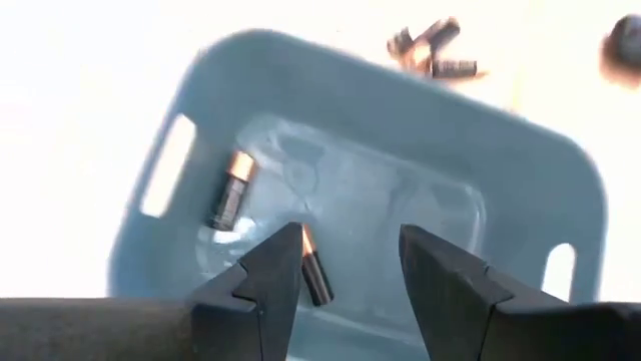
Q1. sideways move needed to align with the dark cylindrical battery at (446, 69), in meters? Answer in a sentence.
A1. The TCP must translate sideways to align with the dark cylindrical battery at (446, 69), by 0.084 meters right.

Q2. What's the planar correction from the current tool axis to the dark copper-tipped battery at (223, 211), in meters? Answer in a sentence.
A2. The alignment correction needed for the dark copper-tipped battery at (223, 211) in the gripper's own frame is 0.073 meters left and 0.029 meters down.

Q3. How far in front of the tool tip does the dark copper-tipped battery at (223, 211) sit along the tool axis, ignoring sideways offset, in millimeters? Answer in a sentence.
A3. Moving straight along its axis, the tool tip reaches the level of the dark copper-tipped battery at (223, 211) after 90 millimeters.

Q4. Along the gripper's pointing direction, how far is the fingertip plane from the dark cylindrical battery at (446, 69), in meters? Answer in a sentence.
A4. To be level with the dark cylindrical battery at (446, 69), the gripper must still advance 0.168 meters.

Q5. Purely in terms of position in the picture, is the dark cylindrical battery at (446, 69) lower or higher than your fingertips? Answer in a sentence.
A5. The dark cylindrical battery at (446, 69) is higher in the picture.

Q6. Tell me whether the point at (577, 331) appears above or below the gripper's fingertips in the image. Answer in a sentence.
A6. In the image, the point at (577, 331) is below the gripper's fingertips.

